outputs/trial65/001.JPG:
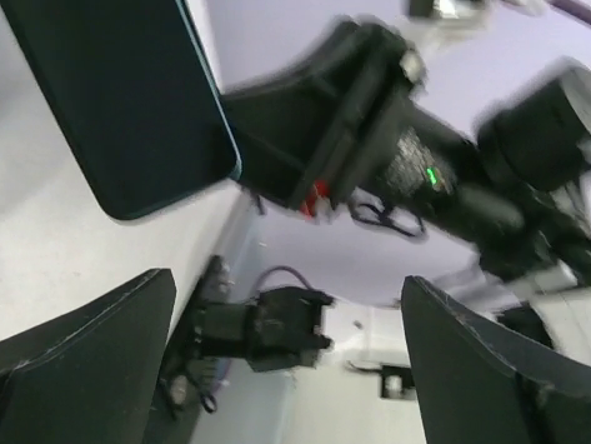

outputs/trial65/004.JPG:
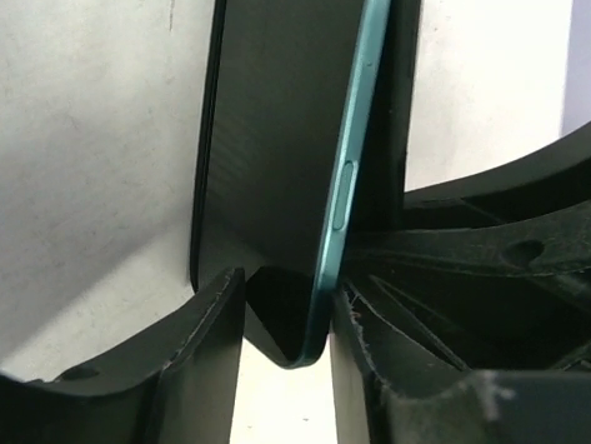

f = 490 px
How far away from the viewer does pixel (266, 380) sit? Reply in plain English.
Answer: Estimated at 23.6 centimeters.
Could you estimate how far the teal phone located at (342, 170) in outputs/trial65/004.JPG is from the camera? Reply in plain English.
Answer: Depth: 12.3 centimeters.
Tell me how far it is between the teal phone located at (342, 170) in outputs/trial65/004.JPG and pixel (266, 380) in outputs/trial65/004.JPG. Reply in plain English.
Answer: It's about 14.7 centimeters.
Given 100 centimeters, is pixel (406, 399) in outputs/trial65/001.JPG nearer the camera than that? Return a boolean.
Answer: False
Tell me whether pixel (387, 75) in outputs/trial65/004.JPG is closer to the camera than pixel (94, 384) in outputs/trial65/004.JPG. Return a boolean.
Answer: False
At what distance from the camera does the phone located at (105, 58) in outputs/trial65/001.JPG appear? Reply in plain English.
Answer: Around 22.1 centimeters.
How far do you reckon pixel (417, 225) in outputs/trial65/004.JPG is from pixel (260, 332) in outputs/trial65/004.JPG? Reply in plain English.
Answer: Looks like 5.7 centimeters.
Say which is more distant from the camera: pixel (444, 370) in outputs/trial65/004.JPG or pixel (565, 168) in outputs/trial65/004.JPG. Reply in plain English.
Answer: Pixel (565, 168) in outputs/trial65/004.JPG is further.
